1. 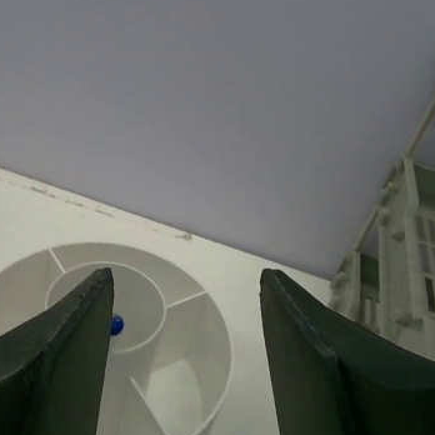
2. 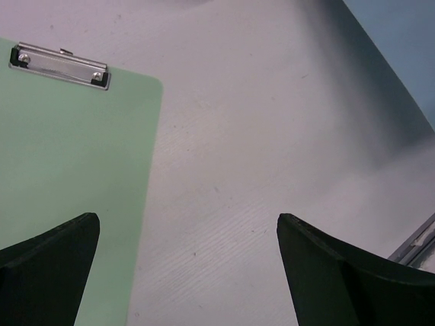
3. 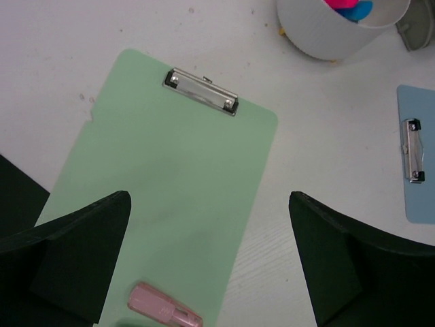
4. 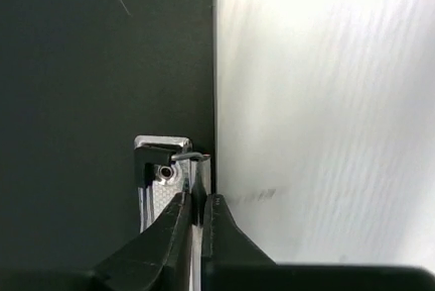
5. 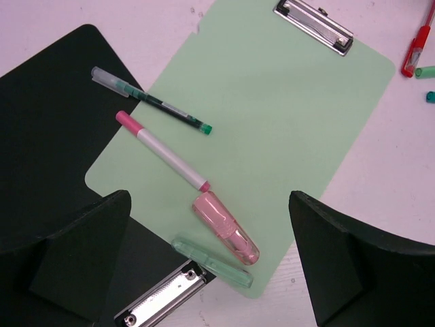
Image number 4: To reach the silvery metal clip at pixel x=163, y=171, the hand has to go left.
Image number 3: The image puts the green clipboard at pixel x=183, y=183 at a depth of 32 centimeters.
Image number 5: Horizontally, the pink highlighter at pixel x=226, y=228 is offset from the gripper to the right.
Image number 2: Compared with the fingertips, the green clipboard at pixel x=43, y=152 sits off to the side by 15 centimeters left.
